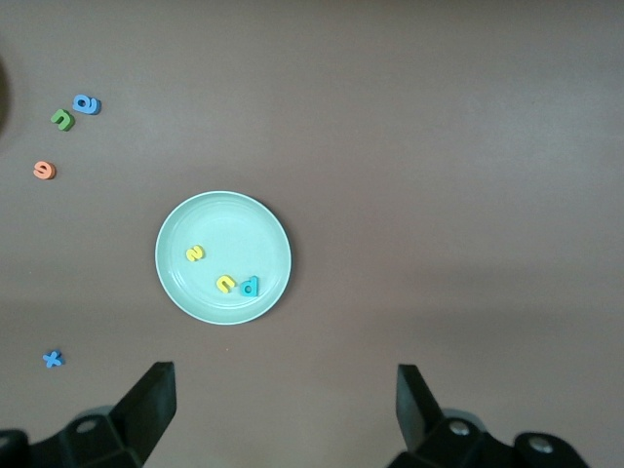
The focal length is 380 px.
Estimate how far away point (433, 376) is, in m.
0.596
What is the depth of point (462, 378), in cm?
59.6
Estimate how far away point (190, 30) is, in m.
0.526
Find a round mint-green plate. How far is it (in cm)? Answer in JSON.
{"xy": [241, 238], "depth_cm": 56.4}
